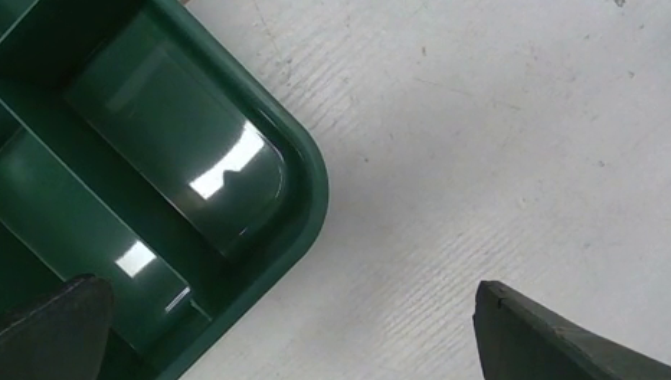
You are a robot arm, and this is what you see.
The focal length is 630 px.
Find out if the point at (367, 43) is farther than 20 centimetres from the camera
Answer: yes
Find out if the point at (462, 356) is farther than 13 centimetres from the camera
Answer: yes
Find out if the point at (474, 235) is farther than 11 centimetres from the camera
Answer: yes
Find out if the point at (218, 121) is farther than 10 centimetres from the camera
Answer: yes
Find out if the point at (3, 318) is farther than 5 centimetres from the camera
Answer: yes
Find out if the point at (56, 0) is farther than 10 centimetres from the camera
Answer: yes
